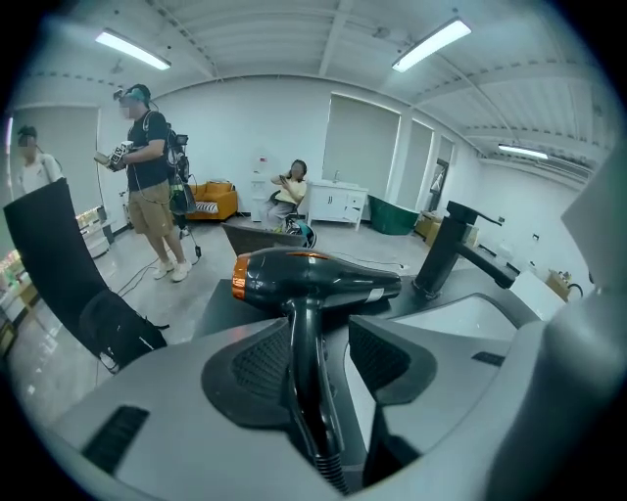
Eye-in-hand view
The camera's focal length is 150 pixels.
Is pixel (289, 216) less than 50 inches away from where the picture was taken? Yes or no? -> no
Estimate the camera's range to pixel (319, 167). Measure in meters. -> That's 2.568 meters.
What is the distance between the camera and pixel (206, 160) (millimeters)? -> I'd estimate 2096 millimeters.
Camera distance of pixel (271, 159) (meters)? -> 2.345 meters.
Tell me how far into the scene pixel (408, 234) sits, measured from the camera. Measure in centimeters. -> It's 291.5 centimeters away.
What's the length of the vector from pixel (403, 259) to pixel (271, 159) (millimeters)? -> roughly 2694 millimeters
